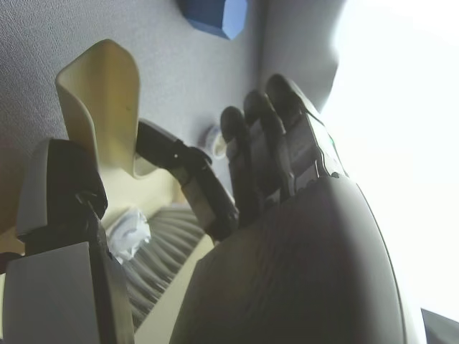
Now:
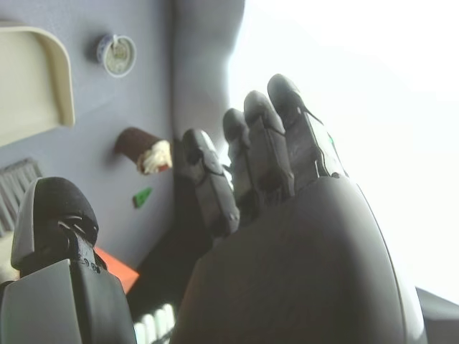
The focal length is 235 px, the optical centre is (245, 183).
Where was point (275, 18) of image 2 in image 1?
[357, 89]
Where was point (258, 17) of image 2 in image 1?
[340, 89]
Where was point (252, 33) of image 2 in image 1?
[333, 103]
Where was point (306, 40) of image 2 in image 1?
[390, 104]
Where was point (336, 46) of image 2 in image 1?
[422, 107]
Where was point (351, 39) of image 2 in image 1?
[439, 100]
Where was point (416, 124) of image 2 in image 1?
out of view
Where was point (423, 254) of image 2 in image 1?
out of view
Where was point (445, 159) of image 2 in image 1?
out of view
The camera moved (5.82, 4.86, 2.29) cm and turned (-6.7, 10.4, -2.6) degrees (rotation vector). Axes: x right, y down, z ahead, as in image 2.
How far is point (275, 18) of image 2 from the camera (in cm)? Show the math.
Match in image 1: (357, 89)
Lens distortion: small
With the camera's turn undone = (357, 89) rotated by (6.7, -10.4, 2.6) degrees = (317, 68)
Disparity in y = 68 - 18 = 50 px
Pixels from centre = 68 - 183 = -115 px
Depth = (focal length * move down - pixels from centre * move ahead) / disparity = (235 * 4.86 - (-115) * 2.29) / 50 = (1142.1 - (-263.35)) / 50 = 1405.45 / 50 = 28.1 cm
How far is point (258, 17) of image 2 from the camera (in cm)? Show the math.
Match in image 1: (340, 89)
Lens distortion: small
With the camera's turn undone = (340, 89) rotated by (6.7, -10.4, 2.6) degrees = (302, 65)
Disparity in y = 65 - 17 = 48 px
Pixels from centre = 65 - 183 = -118 px
Depth = (focal length * move down - pixels from centre * move ahead) / disparity = (235 * 4.86 - (-118) * 2.29) / 48 = (1142.1 - (-270.22)) / 48 = 1412.32 / 48 = 29.4 cm
